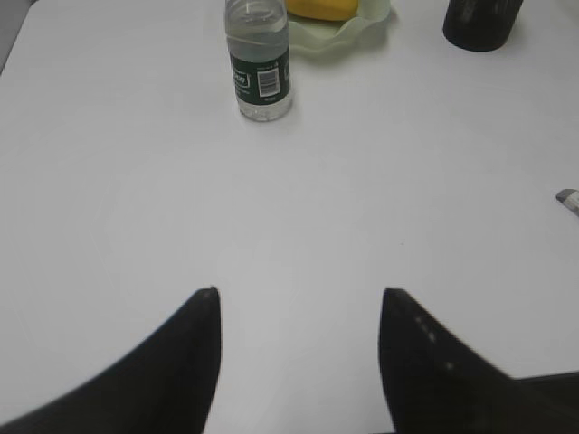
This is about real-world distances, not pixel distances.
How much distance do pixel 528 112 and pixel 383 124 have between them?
155 millimetres

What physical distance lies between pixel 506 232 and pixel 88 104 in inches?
17.71

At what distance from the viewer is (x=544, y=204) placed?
1.339ft

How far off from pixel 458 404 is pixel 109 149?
454 millimetres

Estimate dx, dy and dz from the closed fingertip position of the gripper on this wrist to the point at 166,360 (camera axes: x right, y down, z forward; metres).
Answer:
(-0.025, -0.006, -0.038)

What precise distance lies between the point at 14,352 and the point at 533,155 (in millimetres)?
487

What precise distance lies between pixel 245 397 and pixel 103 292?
0.146 m

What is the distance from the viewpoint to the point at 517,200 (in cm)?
41.1

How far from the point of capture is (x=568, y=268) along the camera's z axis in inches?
14.60

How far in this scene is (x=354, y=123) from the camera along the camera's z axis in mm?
473

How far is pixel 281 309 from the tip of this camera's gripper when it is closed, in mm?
242

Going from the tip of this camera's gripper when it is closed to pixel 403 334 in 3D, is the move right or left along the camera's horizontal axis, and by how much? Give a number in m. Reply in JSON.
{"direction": "right", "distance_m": 0.022}

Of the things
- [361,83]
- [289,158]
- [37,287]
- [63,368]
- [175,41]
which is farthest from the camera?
[175,41]

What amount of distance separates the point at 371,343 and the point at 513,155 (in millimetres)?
242

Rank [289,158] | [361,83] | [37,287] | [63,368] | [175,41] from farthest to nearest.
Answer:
[175,41] → [361,83] → [289,158] → [37,287] → [63,368]

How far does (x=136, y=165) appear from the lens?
44.8 centimetres

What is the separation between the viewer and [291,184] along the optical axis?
1.405 ft

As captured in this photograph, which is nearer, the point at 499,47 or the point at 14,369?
the point at 14,369

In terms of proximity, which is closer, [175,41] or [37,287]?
[37,287]

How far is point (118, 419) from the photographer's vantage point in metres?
0.064

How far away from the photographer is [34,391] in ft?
1.064

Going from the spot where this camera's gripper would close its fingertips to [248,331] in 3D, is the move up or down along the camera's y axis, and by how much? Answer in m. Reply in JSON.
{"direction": "down", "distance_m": 0.066}

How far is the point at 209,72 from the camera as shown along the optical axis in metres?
0.528

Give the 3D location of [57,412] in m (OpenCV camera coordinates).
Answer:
(-0.034, 0.031, 0.066)

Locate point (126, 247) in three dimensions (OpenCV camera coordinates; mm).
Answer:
(-144, 41, 393)

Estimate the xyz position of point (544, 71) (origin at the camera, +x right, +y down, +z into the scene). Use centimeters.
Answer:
(29.0, -14.7, 51.3)
